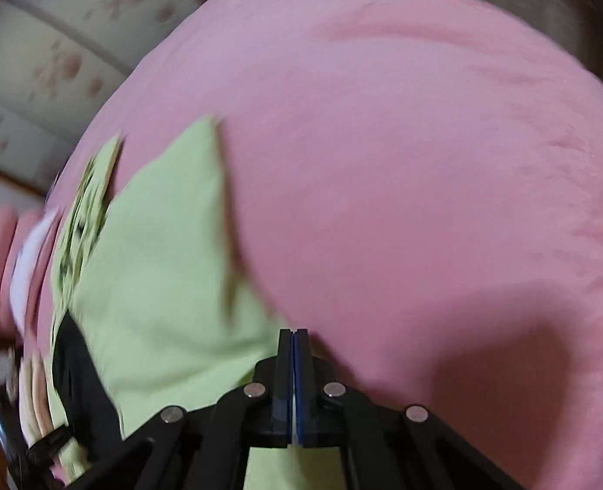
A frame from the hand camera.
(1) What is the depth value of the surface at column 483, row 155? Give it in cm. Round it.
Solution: approximately 9 centimeters
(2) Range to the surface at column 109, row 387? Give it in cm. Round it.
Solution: approximately 17 centimeters
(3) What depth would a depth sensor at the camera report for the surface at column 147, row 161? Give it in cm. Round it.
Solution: approximately 24 centimeters
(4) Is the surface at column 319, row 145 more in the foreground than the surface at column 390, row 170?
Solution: no
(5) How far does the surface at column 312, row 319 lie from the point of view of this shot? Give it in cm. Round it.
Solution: approximately 11 centimeters
